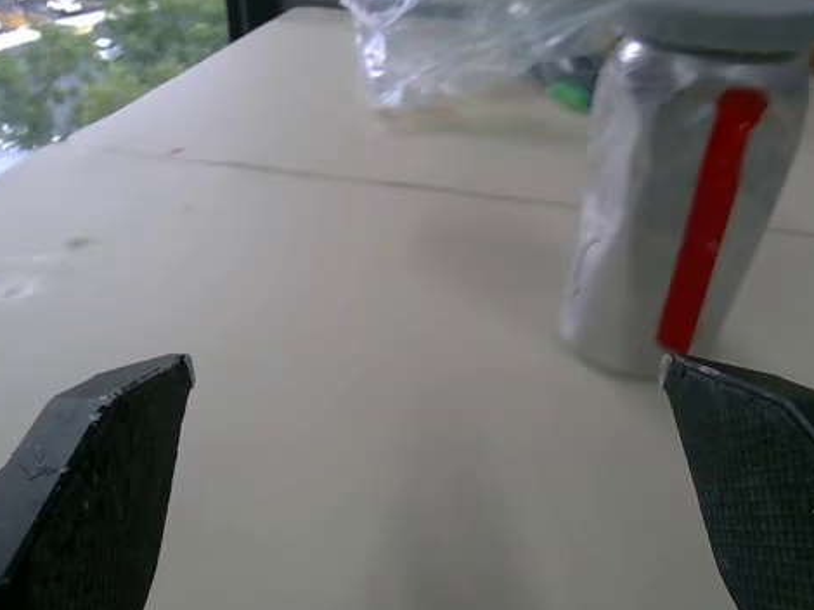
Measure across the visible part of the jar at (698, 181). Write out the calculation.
True span ~ 4.7 cm
Edges: (589, 163), (780, 196)
Apparent span = sqrt((780 - 589)**2 + (196 - 163)**2) = 194 px
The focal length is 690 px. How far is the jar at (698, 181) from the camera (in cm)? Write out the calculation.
Depth = focal length * true span / apparent span = 690 * 4.7 / 194 = 16.7 cm
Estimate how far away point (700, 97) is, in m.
0.158
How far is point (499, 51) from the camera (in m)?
0.384
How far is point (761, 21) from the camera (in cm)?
14.9
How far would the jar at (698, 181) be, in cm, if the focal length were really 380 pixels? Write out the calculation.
Depth = focal length * true span / apparent span = 380 * 4.7 / 194 = 9.2 cm
